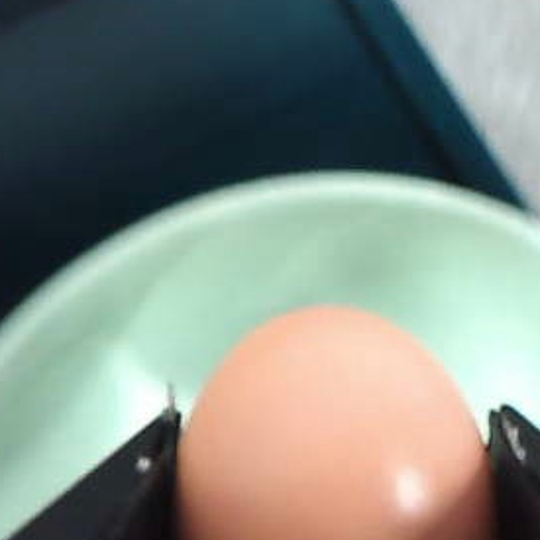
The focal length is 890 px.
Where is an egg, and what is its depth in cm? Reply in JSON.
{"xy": [338, 533], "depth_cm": 9.5}
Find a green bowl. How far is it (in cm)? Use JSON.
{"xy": [539, 330], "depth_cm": 16.4}
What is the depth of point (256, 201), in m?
0.141
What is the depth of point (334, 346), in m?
0.108
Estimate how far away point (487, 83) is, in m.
0.217
